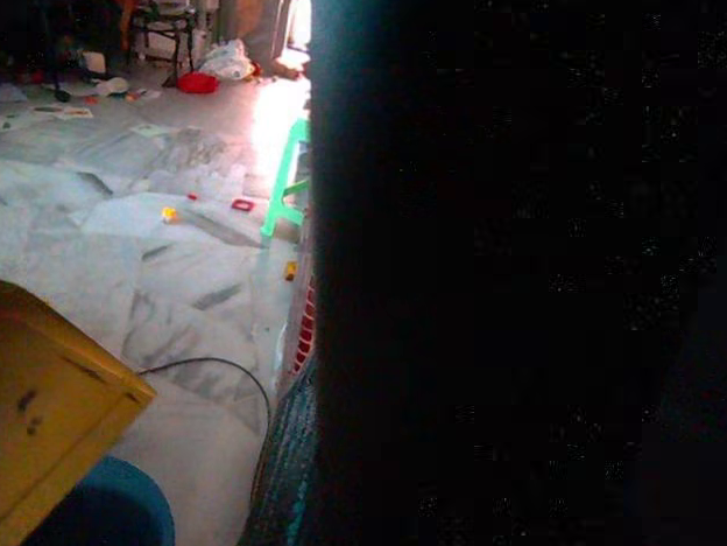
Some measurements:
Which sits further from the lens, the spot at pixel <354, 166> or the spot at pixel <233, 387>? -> spot at pixel <233, 387>
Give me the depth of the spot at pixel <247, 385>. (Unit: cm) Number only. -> 106.6
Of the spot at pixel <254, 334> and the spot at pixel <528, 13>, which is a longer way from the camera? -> spot at pixel <254, 334>
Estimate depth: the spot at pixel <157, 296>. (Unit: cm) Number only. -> 123.8
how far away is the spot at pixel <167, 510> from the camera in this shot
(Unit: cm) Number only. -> 58.3
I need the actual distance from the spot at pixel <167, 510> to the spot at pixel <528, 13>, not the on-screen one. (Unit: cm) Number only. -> 67.6
